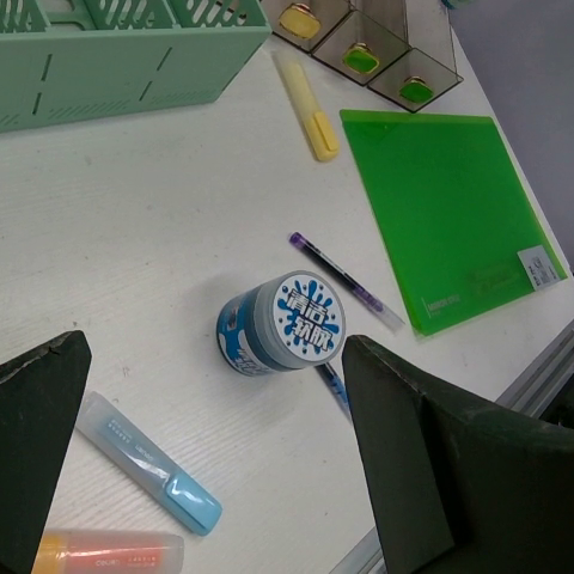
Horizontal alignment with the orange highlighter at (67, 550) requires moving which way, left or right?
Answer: I'd say left.
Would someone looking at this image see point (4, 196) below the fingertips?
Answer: No.
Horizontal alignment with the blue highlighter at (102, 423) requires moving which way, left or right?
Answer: I'd say left.
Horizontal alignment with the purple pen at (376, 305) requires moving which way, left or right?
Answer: I'd say right.
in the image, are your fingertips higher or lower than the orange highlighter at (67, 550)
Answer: In the image, the fingertips appear higher than the orange highlighter at (67, 550).
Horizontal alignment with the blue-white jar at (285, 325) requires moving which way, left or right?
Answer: I'd say right.
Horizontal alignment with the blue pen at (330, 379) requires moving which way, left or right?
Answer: I'd say right.
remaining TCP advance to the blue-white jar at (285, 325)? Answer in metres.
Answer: 0.090m or so.
